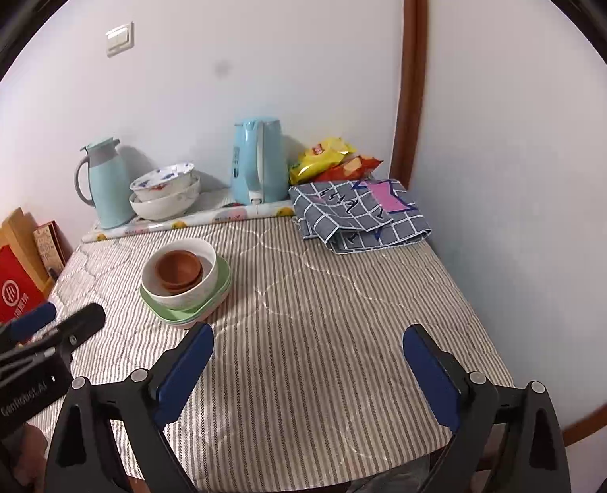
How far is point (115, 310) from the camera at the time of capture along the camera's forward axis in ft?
1.101

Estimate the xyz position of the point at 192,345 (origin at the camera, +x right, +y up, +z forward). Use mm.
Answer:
(-48, -42, 91)

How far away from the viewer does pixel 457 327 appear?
0.321m

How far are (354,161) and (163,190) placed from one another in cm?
44.4

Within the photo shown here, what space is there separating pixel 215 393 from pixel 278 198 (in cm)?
44.6

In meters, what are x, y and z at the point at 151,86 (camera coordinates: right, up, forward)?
(-0.408, 0.434, 0.458)

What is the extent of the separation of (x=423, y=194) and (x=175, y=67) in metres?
0.788

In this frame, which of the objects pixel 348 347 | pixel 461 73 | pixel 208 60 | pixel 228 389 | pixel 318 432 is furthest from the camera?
pixel 208 60

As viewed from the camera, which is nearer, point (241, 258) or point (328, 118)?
point (241, 258)

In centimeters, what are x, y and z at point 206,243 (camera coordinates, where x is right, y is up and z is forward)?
(-14.8, 0.5, 35.6)

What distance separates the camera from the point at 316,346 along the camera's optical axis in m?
0.309

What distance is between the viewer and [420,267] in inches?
17.02

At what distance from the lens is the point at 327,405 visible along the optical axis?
245 millimetres

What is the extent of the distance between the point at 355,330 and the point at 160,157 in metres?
0.667

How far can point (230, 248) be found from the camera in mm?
466

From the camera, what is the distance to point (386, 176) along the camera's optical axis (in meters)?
0.770

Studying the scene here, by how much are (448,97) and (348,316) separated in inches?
22.47

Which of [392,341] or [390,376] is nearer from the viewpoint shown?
[390,376]

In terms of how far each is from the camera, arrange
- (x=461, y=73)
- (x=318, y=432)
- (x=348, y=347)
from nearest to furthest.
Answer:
1. (x=318, y=432)
2. (x=348, y=347)
3. (x=461, y=73)

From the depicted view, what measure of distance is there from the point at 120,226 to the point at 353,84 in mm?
744

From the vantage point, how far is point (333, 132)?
65.0 cm

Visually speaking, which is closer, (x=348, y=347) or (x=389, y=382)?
(x=389, y=382)

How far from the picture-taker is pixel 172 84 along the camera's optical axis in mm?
474
